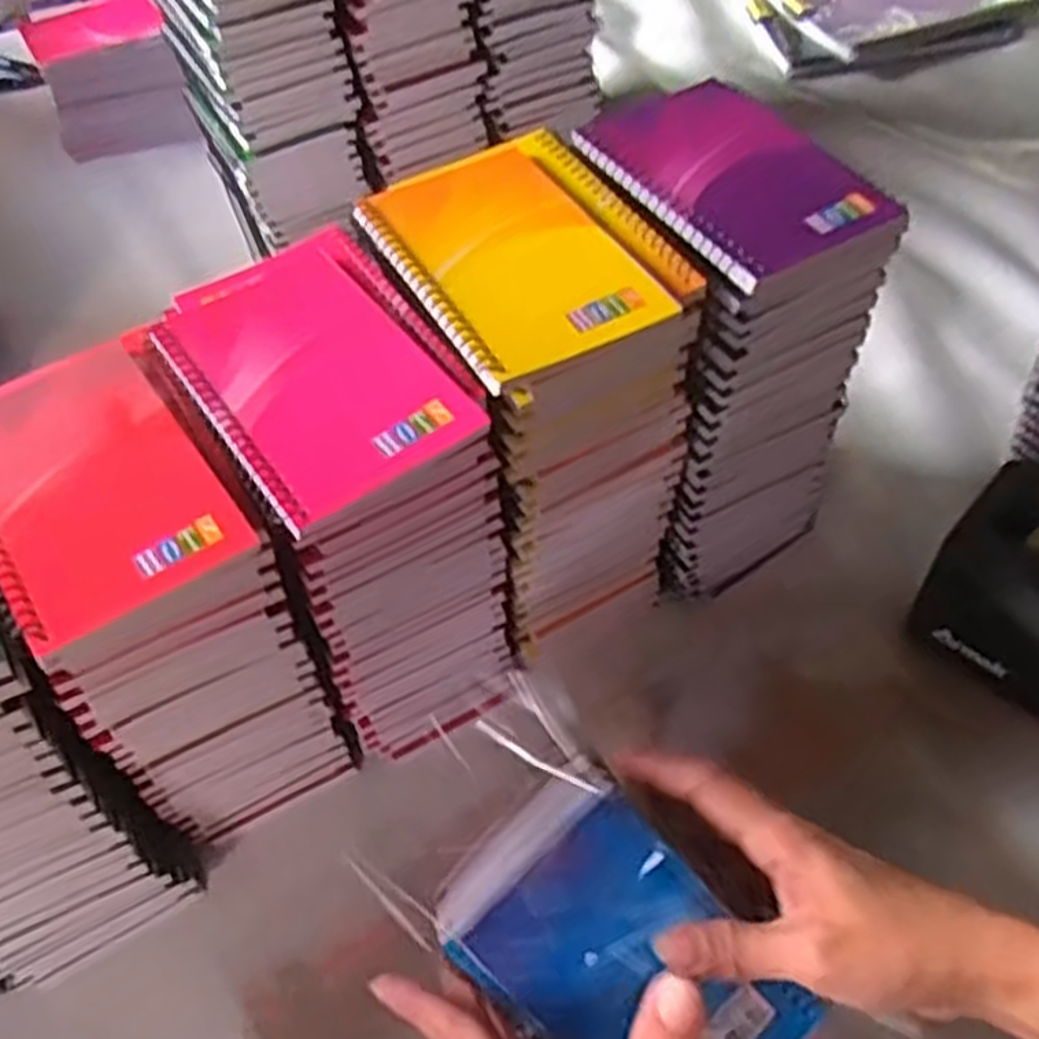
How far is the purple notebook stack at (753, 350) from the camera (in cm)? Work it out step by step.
Edges: (700, 82), (793, 543)
Real size ≈ 24.2 cm
Size in pixels = sqrt((793 - 700)^2 + (543 - 82)^2) = 470 px
Focal length ≈ 990 px
Depth = focal length * real size / size in pixels = 990 * 24.2 / 470 = 51.0 cm
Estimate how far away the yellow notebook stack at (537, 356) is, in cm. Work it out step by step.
Edges: (480, 151), (649, 597)
Real size ≈ 23.8 cm
Size in pixels = sqrt((649 - 480)^2 + (597 - 151)^2) = 477 px
Depth = focal length * real size / size in pixels = 990 * 23.8 / 477 = 49.4 cm
